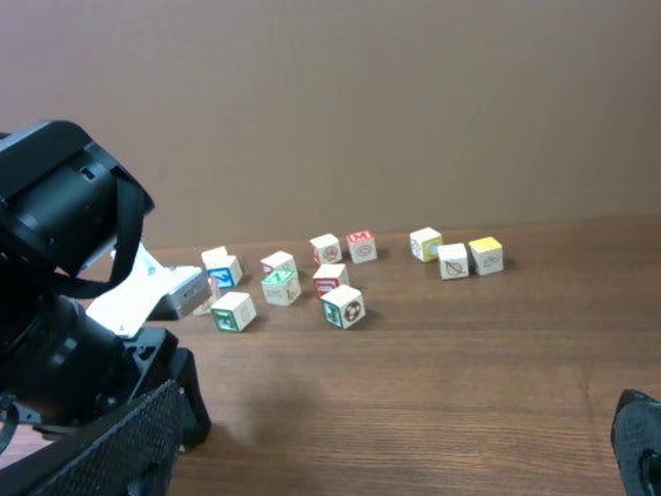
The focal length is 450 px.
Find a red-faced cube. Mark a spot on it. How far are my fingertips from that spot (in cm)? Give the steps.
Where the fingertips would meet: pixel (396, 410), depth ≈ 9.5 cm
Red-faced cube: pixel (329, 276), depth ≈ 48.9 cm
Forward = object depth - fingertip depth = 48.9 - 9.5 = 39.4 cm
Right of the fingertips ≈ -7.4 cm
Down from the fingertips ≈ -0.3 cm
Distance = √(forward² + right² + down²) = √(39.4² + (-7.4)² + (-0.3)²) = 40.1 cm
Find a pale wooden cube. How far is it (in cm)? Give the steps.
Position in the image: (342, 301)
Opposite edges: (325, 318), (361, 296)
Size in the image = √((361 - 325)² + (318 - 296)²) = 42 px
Actual size ≈ 4.5 cm
Depth = focal length × actual size / size in the image = 450 × 4.5 / 42 = 48.2 cm
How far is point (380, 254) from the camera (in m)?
0.590
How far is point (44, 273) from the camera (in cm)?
22.5
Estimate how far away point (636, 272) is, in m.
0.468
